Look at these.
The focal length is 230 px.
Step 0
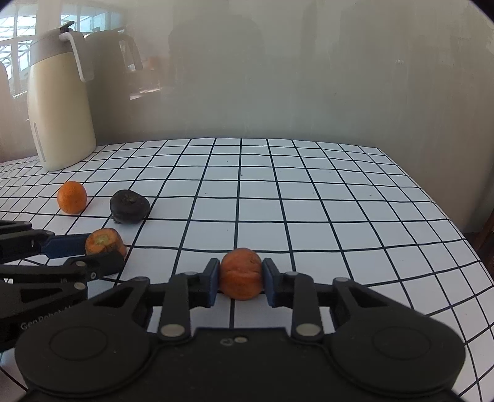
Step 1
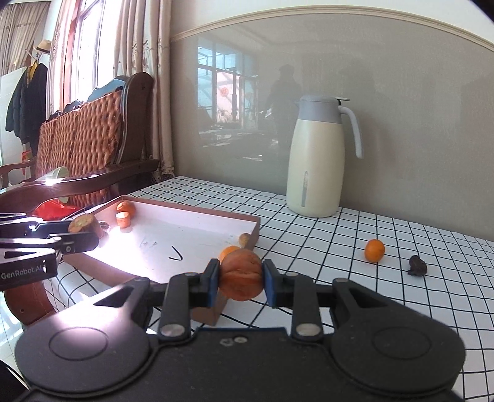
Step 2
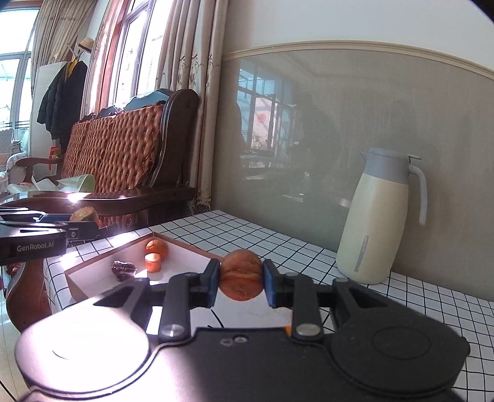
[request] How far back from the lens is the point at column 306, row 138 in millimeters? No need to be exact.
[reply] I'd estimate 592 mm.
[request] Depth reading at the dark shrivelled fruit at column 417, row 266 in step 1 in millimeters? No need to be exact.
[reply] I'd say 288 mm.
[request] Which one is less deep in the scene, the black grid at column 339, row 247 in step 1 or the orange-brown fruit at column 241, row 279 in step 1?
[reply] Looks like the orange-brown fruit.
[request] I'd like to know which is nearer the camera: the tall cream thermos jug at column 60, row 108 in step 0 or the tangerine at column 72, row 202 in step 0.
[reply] The tangerine is in front.
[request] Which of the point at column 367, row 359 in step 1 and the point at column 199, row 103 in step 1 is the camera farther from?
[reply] The more distant is the point at column 199, row 103 in step 1.
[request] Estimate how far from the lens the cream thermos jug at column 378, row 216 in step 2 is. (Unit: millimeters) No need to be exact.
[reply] It's 382 mm away.
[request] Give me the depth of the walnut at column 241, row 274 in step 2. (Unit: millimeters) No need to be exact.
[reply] Looks like 124 mm.
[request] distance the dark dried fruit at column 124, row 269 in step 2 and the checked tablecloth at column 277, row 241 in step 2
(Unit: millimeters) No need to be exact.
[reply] approx 385 mm
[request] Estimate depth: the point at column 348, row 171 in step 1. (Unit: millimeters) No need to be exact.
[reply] 561 mm, roughly.
